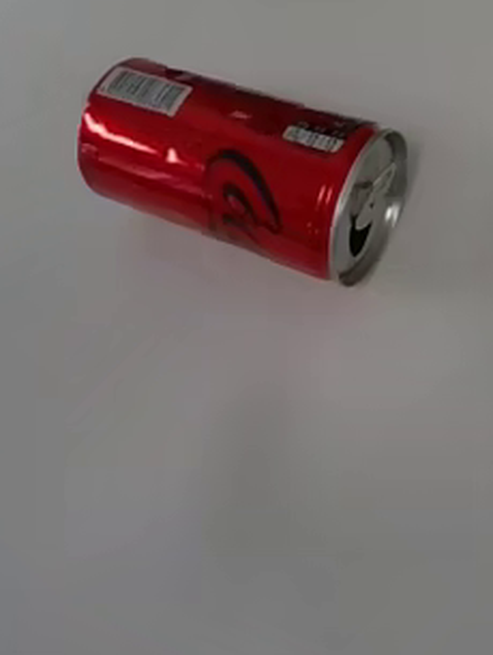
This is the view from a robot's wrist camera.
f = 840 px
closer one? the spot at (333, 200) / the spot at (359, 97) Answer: The spot at (333, 200) and the spot at (359, 97) differ in depth, and the closer of them is the spot at (333, 200).
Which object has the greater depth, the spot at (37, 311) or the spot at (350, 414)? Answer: Measured from the camera, the farther of the spot at (37, 311) and the spot at (350, 414) is the spot at (37, 311).
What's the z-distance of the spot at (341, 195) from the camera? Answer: As far as I can tell, the spot at (341, 195) is 9.4 in from the camera.
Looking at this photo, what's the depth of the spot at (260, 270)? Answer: The z-distance from the camera to the spot at (260, 270) is 11.7 in.
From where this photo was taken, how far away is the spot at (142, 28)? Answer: The z-distance from the camera to the spot at (142, 28) is 13.7 in.
